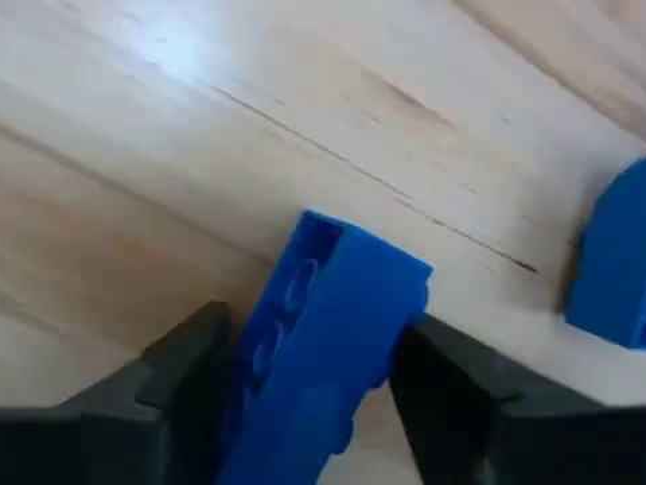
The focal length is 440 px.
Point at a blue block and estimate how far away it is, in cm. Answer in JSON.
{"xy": [343, 295], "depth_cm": 8.1}
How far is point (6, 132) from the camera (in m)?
0.098
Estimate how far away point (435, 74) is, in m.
0.114
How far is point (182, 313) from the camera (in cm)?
11.2
